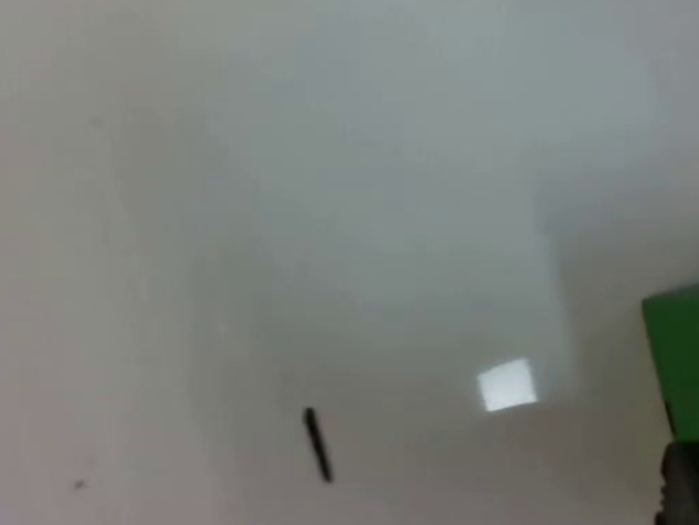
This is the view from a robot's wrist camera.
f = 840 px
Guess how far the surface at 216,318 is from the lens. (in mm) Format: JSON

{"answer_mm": 141}

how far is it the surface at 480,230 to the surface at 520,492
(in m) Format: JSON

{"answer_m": 0.046}

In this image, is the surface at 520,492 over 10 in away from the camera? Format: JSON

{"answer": false}

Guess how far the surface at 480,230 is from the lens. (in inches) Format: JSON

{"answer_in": 5.8}

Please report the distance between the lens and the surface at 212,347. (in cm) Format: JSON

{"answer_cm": 14.0}

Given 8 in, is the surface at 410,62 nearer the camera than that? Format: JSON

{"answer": true}

